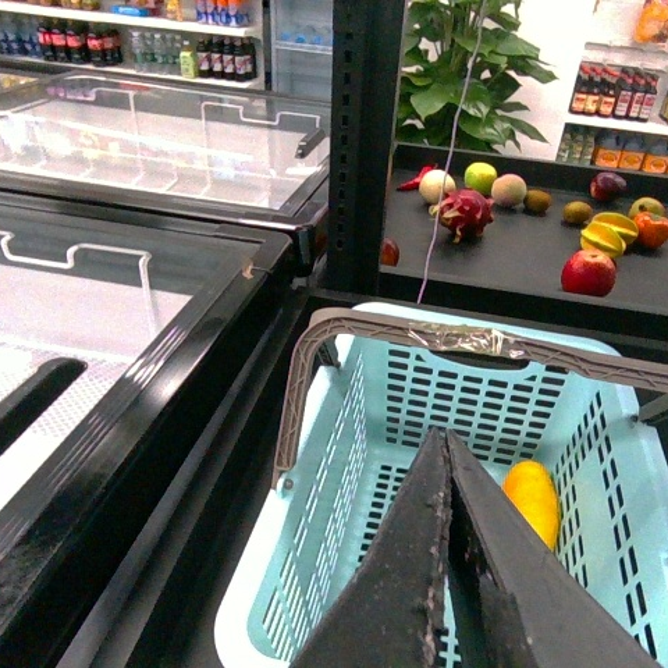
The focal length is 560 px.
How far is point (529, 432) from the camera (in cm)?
64.9
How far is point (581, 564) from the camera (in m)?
0.498
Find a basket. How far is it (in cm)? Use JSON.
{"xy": [240, 582], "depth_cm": 34.3}
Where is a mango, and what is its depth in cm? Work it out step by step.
Location: (535, 503)
Opposite edges: (513, 464), (560, 527)
Span in the image = √((560 - 513)² + (527 - 464)²) = 79 px
True span ≈ 8.5 cm
Depth = focal length · true span / span in the image = 560 · 8.5 / 79 = 60.3 cm
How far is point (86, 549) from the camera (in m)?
0.416
